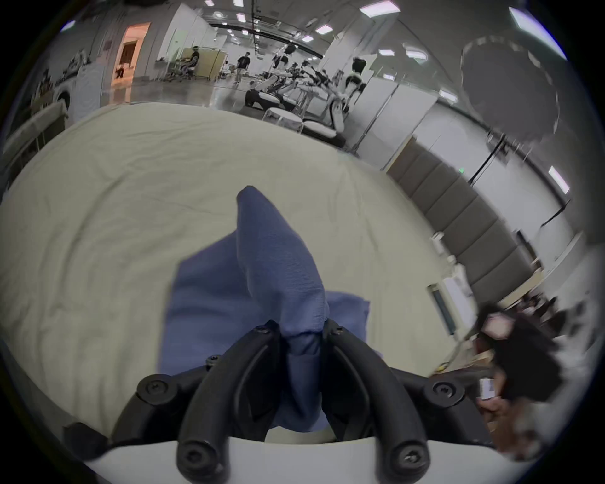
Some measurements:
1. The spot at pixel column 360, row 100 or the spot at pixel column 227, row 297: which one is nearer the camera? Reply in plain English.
Between the spot at pixel column 360, row 100 and the spot at pixel column 227, row 297, the one closer to the camera is the spot at pixel column 227, row 297.
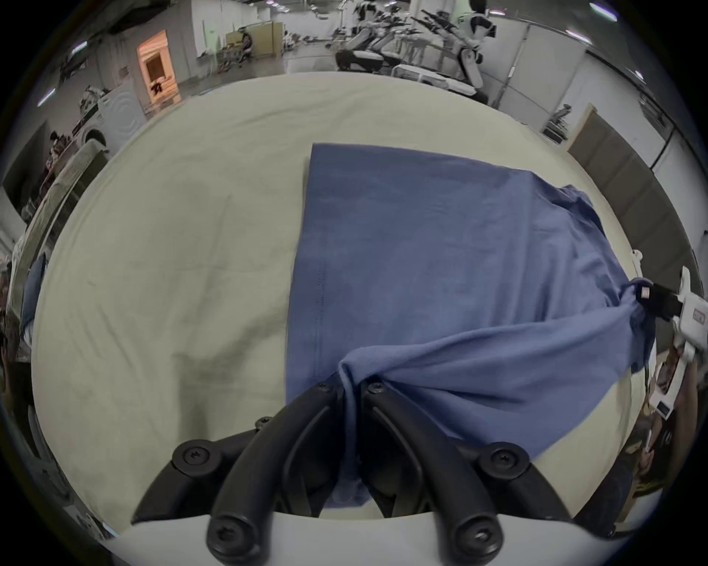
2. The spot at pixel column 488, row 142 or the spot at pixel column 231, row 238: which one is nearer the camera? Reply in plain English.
Between the spot at pixel column 488, row 142 and the spot at pixel column 231, row 238, the one closer to the camera is the spot at pixel column 231, row 238.
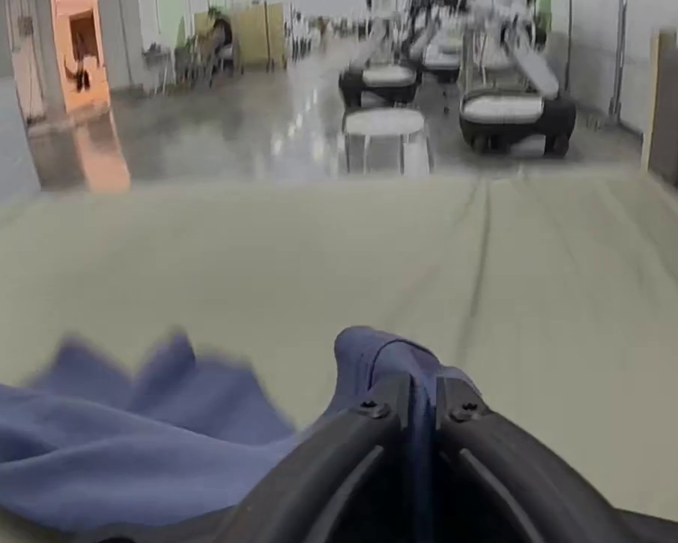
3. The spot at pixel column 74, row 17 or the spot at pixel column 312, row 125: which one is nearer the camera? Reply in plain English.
Between the spot at pixel column 74, row 17 and the spot at pixel column 312, row 125, the one closer to the camera is the spot at pixel column 312, row 125.
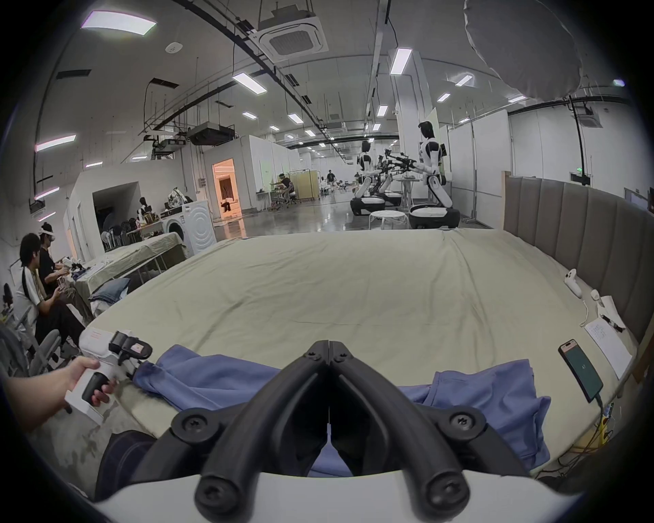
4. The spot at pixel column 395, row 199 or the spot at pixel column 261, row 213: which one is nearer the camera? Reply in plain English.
Between the spot at pixel column 395, row 199 and the spot at pixel column 261, row 213, the one closer to the camera is the spot at pixel column 395, row 199.
